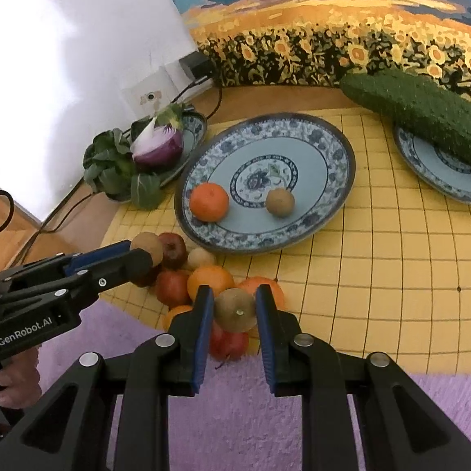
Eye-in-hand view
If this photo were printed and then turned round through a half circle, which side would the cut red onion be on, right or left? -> right
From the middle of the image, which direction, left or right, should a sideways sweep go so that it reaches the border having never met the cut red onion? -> right
